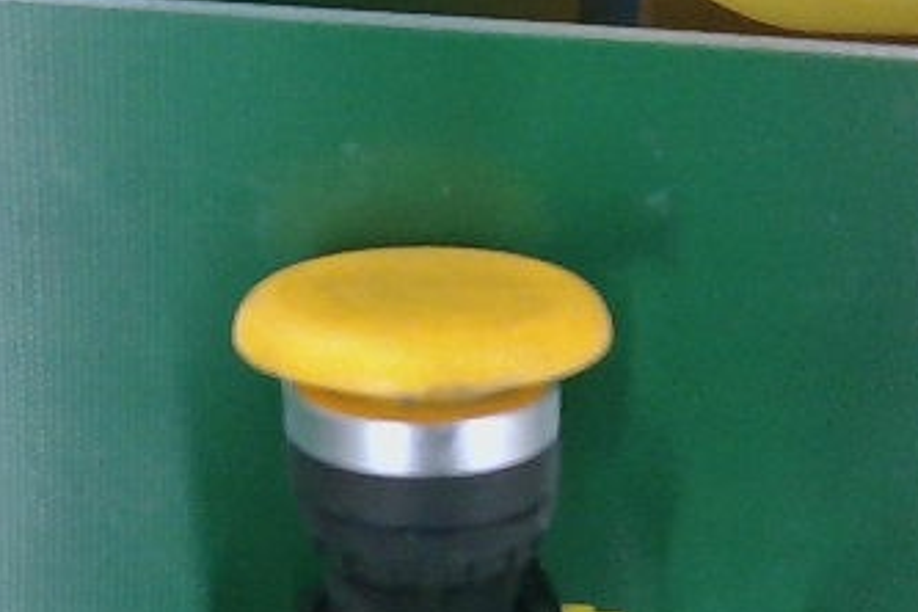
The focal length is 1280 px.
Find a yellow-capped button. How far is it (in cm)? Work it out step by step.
Position in the image: (425, 323)
Endpoints: (235, 328), (610, 328)
Size in the image = 610 - 235 = 375 px
True size ≈ 4.1 cm
Depth = focal length * true size / size in the image = 1280 * 4.1 / 375 = 14.0 cm
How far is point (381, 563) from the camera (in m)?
0.137
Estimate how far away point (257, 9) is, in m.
0.145
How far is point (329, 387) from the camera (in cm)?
13.4
